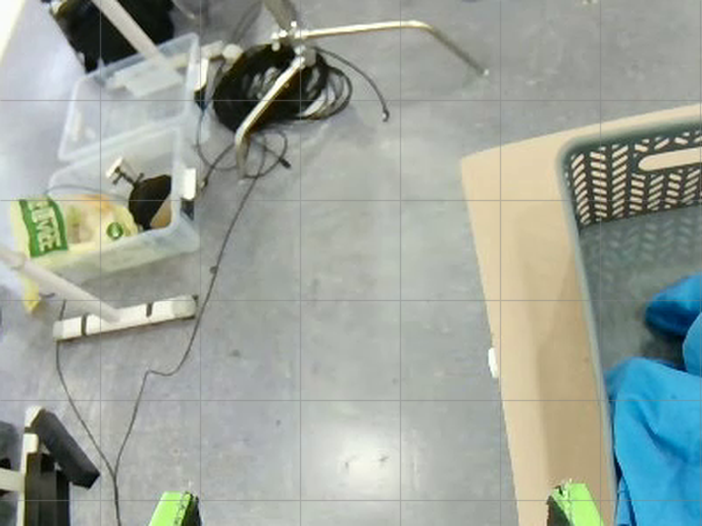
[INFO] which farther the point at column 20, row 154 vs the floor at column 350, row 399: The point at column 20, row 154.
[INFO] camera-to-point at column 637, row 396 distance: 0.36 m.
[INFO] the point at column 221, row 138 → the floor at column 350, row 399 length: 0.94 m.
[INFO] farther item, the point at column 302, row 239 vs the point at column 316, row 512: The point at column 302, row 239.
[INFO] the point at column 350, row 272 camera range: 1.60 m.
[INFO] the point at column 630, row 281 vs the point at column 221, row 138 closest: The point at column 630, row 281.
